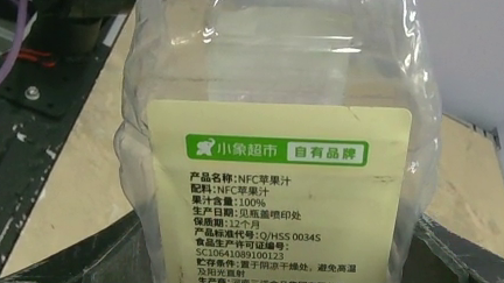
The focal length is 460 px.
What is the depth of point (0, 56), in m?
0.47
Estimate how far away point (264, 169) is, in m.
0.09
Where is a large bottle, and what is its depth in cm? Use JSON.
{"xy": [278, 135], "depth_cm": 8.6}
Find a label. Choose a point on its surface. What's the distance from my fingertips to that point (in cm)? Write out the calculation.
Where the fingertips would meet: pixel (279, 204), depth ≈ 14.9 cm
Label: pixel (278, 195), depth ≈ 9.1 cm
Ahead = object depth - fingertip depth = 9.1 - 14.9 = -5.8 cm
Right of the fingertips ≈ 0.0 cm
Down from the fingertips ≈ -0.9 cm
Straight-line distance = √(ahead² + right² + down²) = √((-5.8)² + 0.0² + (-0.9)²) = 5.9 cm
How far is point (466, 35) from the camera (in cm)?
80.1
